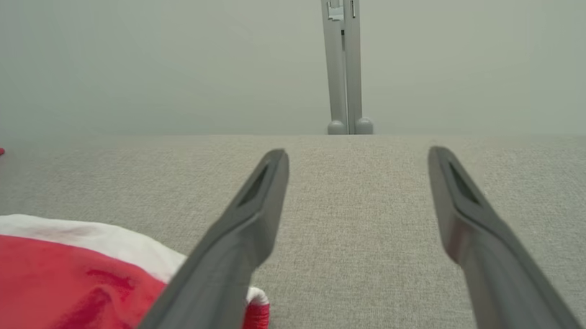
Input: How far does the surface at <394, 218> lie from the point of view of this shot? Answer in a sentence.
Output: The surface at <394, 218> lies at roughly 29.3 cm from the camera.
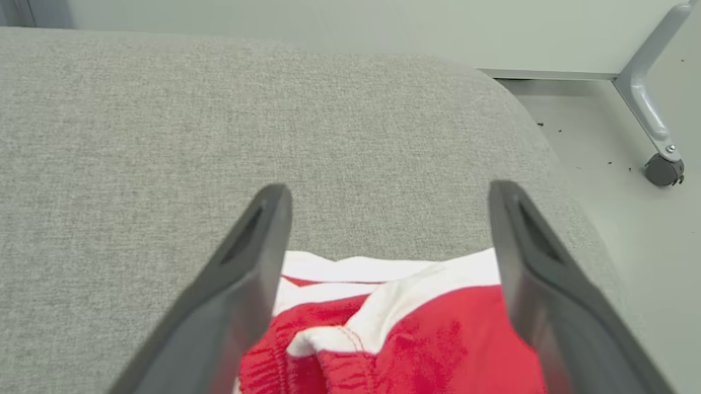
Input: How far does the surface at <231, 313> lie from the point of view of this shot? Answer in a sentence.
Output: The surface at <231, 313> lies at roughly 8.2 cm from the camera.
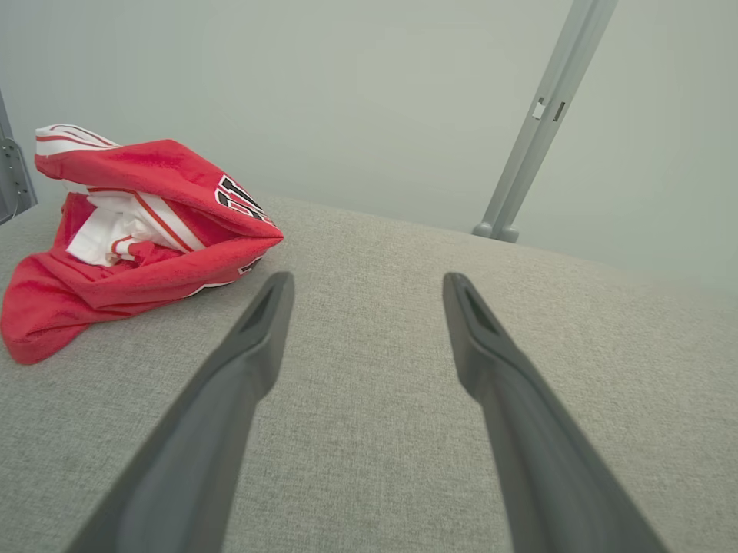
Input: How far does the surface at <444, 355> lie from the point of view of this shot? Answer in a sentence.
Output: The surface at <444, 355> lies at roughly 26.8 cm from the camera.
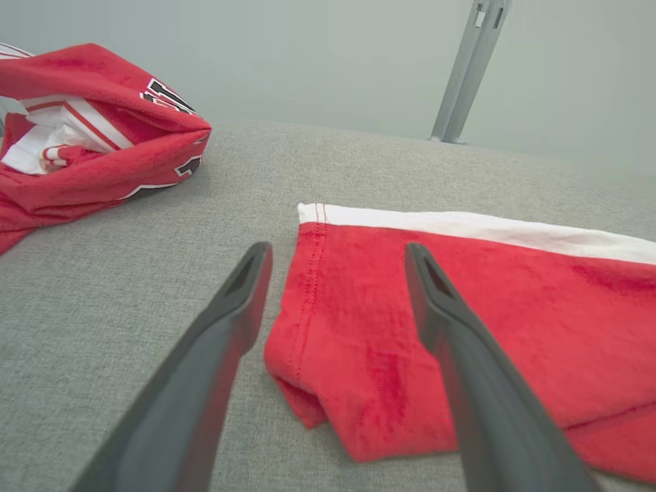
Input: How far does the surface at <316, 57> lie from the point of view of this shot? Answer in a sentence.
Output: The surface at <316, 57> lies at roughly 58.9 cm from the camera.
